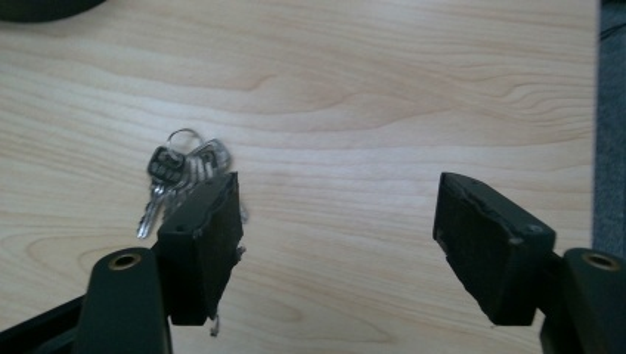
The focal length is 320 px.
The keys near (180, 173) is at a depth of 0.18 m.
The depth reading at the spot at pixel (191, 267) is 0.07 m.
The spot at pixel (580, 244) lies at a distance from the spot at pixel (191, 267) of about 0.21 m.
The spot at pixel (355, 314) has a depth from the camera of 0.17 m.
